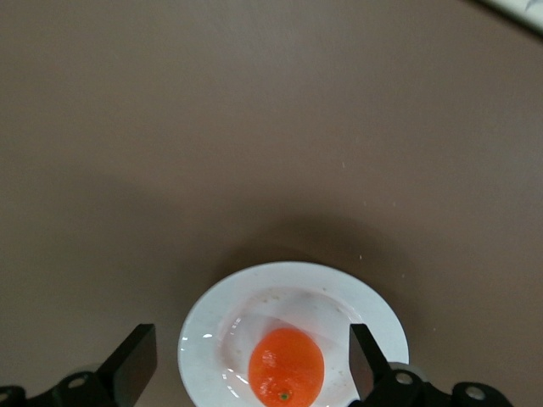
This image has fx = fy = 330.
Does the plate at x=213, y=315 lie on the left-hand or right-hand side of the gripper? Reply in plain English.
To center on the plate at x=213, y=315, the arm must translate left.
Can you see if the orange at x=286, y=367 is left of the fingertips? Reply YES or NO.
NO.
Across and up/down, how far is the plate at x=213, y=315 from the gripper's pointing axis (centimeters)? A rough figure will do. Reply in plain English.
The in-plane displacement from the gripper axis to the plate at x=213, y=315 amounts to 5 centimetres to the left and 6 centimetres down.
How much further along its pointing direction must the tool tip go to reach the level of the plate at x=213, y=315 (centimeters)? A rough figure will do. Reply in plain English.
Depth-wise, along the approach, the plate at x=213, y=315 lies in front of the fingers by 15 centimetres.
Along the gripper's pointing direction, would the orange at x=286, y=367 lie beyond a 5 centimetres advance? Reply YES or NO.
YES.
